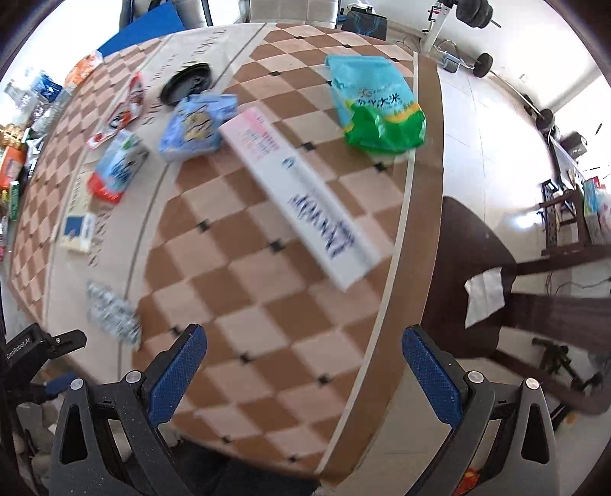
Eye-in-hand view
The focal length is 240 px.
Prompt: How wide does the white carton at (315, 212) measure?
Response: Roughly 2.0 inches.

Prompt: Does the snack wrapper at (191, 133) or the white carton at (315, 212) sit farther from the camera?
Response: The snack wrapper.

